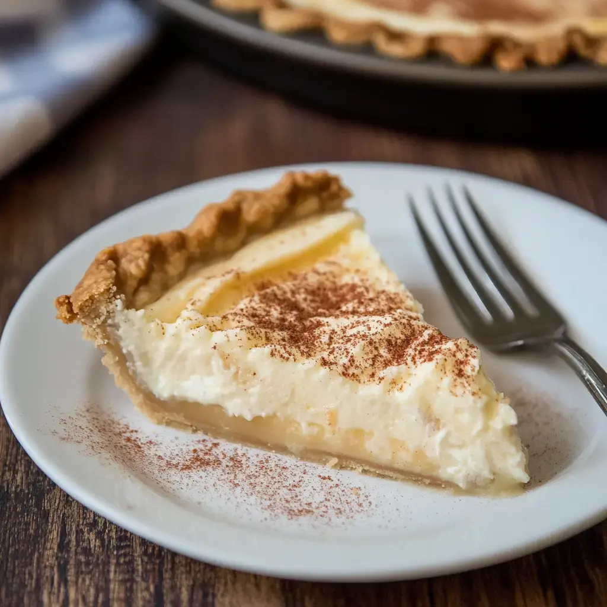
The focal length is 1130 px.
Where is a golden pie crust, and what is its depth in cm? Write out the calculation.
Location: (194, 246)
Opposite edges: (57, 312), (336, 178)
Size in the image = sqrt((336 - 57)^2 + (312 - 178)^2) = 310 px
Physical size ≈ 7.9 cm
Distance from the camera = focal length * physical size / size in the image = 1130 * 7.9 / 310 = 28.8 cm
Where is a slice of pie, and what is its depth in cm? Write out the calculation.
Location: (296, 343)
Opposite edges: (99, 255), (526, 456)
Size in the image = sqrt((526 - 99)^2 + (456 - 255)^2) = 472 px
Physical size ≈ 11.3 cm
Distance from the camera = focal length * physical size / size in the image = 1130 * 11.3 / 472 = 27.1 cm
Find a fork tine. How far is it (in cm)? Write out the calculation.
Location: (446, 277)
Opposite edges: (407, 197), (473, 331)
Size in the image = sqrt((473 - 407)^2 + (331 - 197)^2) = 149 px
Physical size ≈ 4.0 cm
Distance from the camera = focal length * physical size / size in the image = 1130 * 4.0 / 149 = 30.3 cm
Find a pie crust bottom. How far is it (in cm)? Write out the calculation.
Location: (275, 434)
Opposite edges: (102, 361), (521, 491)
Size in the image = sqrt((521 - 102)^2 + (491 - 361)^2) = 439 px
Physical size ≈ 10.5 cm
Distance from the camera = focal length * physical size / size in the image = 1130 * 10.5 / 439 = 27.0 cm
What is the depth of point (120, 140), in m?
0.41
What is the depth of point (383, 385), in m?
0.26
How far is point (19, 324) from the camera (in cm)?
28.2
